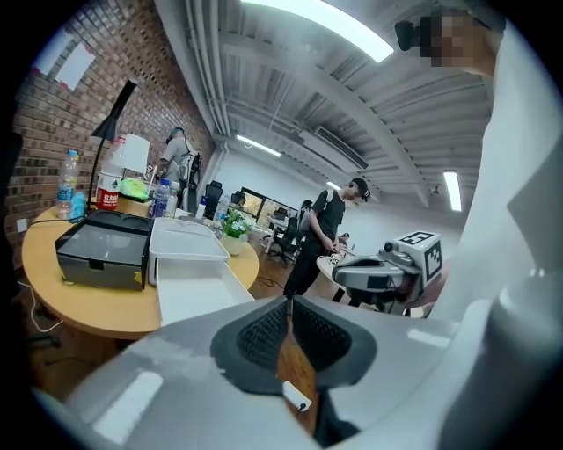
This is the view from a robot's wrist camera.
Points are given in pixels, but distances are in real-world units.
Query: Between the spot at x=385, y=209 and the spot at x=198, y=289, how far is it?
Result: 464 centimeters
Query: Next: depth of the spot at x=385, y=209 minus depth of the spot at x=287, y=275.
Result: 107 centimeters
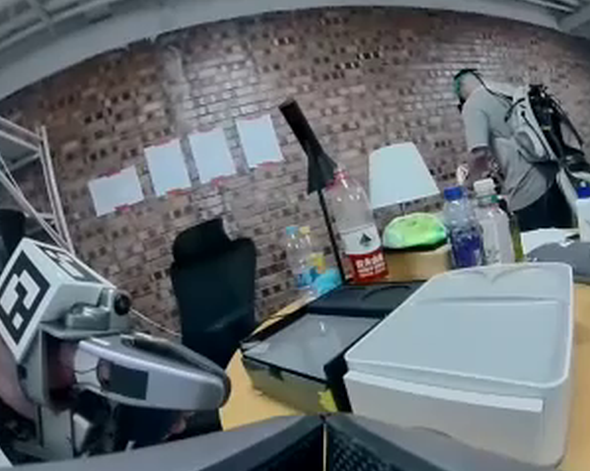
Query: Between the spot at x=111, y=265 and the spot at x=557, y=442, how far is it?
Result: 196 centimeters
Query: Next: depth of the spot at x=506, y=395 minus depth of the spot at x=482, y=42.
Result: -199 centimeters
